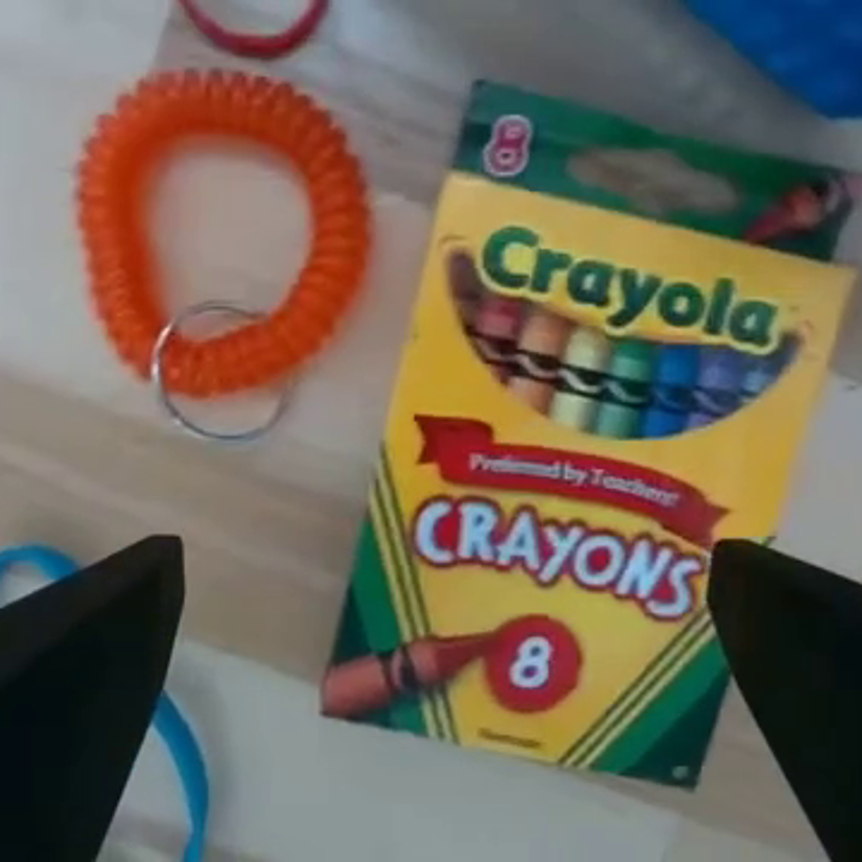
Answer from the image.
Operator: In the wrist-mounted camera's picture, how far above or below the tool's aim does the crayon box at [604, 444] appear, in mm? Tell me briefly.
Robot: That's 7 millimeters up, gripper frame.
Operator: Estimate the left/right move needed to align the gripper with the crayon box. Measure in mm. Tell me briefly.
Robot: About 28 millimeters to the right.
